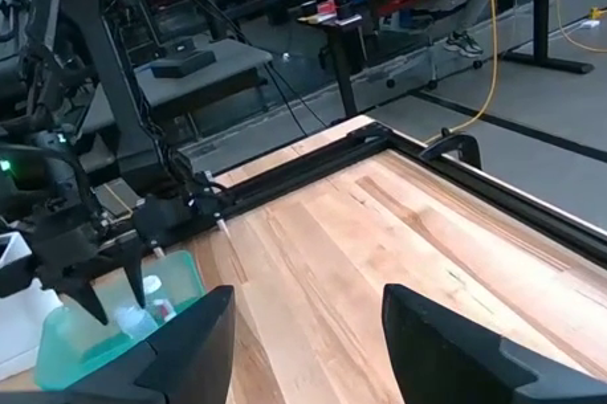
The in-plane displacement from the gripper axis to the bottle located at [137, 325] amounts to 16 centimetres to the left and 21 centimetres down.
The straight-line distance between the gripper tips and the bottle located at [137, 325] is 40 centimetres.
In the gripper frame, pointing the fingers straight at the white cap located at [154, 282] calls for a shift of 15 centimetres to the left and 18 centimetres down.
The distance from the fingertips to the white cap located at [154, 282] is 42 centimetres.
